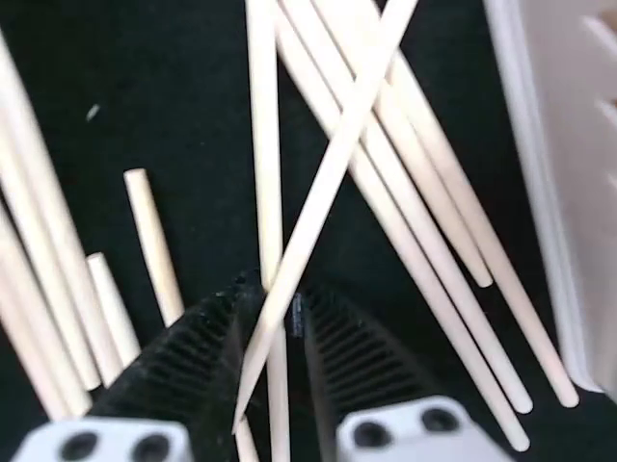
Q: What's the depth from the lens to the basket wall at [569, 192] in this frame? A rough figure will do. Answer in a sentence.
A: The distance between the lens and the basket wall at [569, 192] is 11 cm.
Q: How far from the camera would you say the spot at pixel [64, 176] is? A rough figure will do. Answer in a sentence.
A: In camera coordinates, the spot at pixel [64, 176] has a depth of 11 cm.
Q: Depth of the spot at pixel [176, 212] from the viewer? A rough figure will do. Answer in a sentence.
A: The spot at pixel [176, 212] sits 11 cm from the camera.
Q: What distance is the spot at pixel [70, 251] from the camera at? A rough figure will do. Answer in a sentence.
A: From the viewpoint of this photo, the spot at pixel [70, 251] is 11 cm away.
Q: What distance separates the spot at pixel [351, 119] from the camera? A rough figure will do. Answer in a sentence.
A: Relative to the camera, the spot at pixel [351, 119] sits at a depth of 11 cm.
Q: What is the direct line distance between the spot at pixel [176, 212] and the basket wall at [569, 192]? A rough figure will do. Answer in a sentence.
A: The actual distance between the spot at pixel [176, 212] and the basket wall at [569, 192] is close to 10 cm.
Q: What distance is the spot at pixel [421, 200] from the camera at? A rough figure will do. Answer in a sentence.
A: Looking through the camera, the spot at pixel [421, 200] is about 12 cm away.
